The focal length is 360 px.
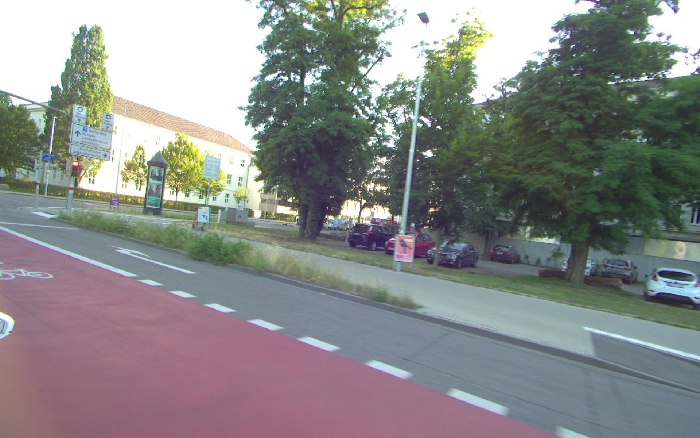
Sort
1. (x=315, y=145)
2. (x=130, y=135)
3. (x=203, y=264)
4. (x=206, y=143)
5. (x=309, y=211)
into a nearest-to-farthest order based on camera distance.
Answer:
(x=203, y=264) < (x=315, y=145) < (x=309, y=211) < (x=130, y=135) < (x=206, y=143)

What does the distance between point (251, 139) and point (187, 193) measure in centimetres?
4115

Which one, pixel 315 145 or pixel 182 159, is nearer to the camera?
pixel 315 145

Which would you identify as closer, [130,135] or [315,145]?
[315,145]

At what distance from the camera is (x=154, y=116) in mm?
67164

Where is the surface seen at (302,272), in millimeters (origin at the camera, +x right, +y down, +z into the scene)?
(-1323, 1109, 9576)

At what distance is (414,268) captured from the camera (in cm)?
1528

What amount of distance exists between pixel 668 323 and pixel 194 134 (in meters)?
77.3

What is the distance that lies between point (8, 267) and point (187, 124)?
7573 centimetres

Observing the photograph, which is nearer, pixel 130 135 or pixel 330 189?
pixel 330 189

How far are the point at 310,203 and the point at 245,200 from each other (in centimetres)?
5071

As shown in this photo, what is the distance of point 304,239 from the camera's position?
2219 cm

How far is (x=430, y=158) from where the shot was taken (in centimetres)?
1568

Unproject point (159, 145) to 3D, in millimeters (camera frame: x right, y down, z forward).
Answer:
(-35165, -14567, 65759)

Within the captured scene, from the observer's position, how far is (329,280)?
346 inches

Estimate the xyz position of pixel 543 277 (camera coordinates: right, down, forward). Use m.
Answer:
(10.84, 2.66, 20.30)

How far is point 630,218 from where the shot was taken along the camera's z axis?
15332 millimetres

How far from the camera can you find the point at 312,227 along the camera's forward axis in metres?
21.8

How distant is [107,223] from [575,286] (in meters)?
21.1

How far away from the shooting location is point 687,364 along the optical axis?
21.1ft

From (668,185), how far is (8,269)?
21.1 meters

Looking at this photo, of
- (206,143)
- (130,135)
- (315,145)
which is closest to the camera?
(315,145)

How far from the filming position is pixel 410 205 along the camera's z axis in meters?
14.7
